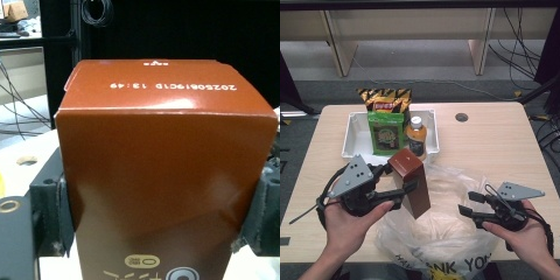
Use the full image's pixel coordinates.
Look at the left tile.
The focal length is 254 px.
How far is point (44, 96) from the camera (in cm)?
181.7
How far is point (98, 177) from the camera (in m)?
0.07
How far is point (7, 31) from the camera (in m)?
1.82
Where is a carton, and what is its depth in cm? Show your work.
Location: (162, 175)
Edge pixels: (64, 169), (260, 169)
Span in pixels = 260 - 64 = 196 px
Actual span: about 5.6 cm
Depth = focal length * actual span / span in pixels = 254 * 5.6 / 196 = 7.3 cm
